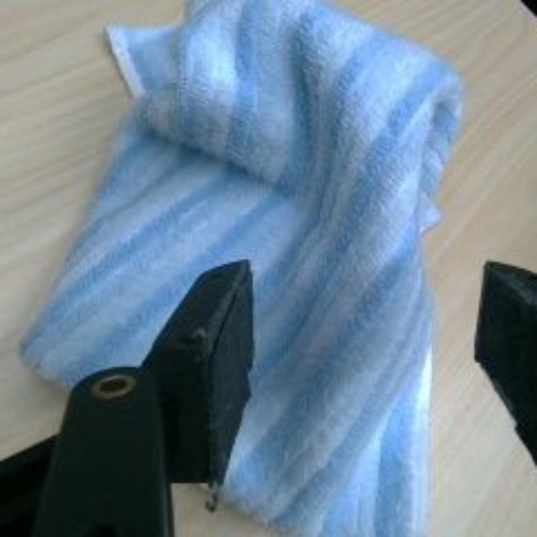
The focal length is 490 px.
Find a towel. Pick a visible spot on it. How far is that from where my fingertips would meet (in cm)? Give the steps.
Where the fingertips would meet: at (366, 301), depth ≈ 11.4 cm
Towel: at (287, 135), depth ≈ 15.1 cm
Forward = object depth - fingertip depth = 15.1 - 11.4 = 3.7 cm
Right of the fingertips ≈ -2.1 cm
Down from the fingertips ≈ -4.9 cm
Straight-line distance = √(forward² + right² + down²) = √(3.7² + (-2.1)² + (-4.9)²) = 6.5 cm
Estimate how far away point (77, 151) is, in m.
0.19
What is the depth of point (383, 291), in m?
0.13
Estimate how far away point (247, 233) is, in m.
0.16
